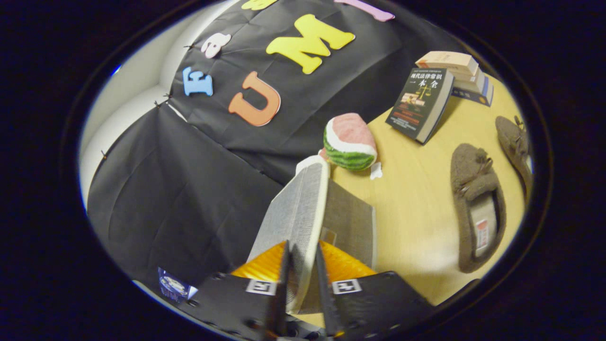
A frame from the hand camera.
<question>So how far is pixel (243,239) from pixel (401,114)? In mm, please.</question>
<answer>1128 mm.</answer>
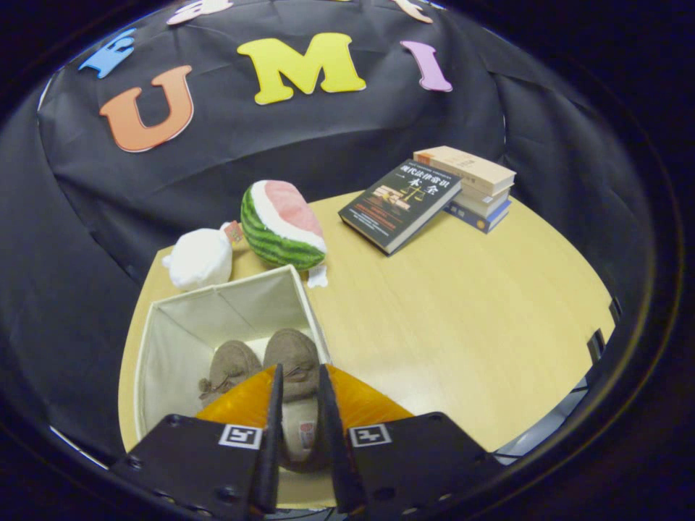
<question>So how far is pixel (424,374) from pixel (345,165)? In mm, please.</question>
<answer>695 mm.</answer>
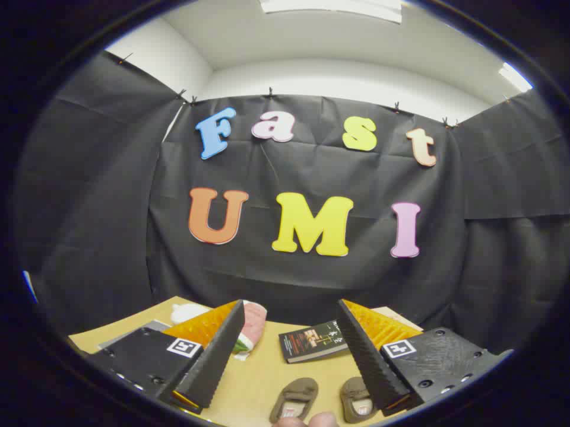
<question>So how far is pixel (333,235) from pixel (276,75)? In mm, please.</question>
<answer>1387 mm.</answer>
